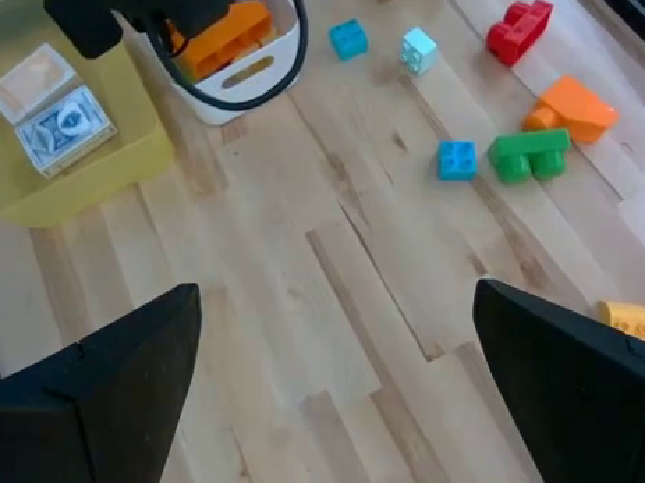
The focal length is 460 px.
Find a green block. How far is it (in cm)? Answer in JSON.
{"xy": [525, 153], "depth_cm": 40.8}
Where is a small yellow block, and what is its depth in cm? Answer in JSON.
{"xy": [624, 316], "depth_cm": 36.2}
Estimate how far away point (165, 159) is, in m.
0.465
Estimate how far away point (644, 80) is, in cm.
44.9
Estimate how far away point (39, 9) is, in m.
0.531
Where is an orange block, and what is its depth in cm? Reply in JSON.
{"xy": [569, 107], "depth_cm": 41.6}
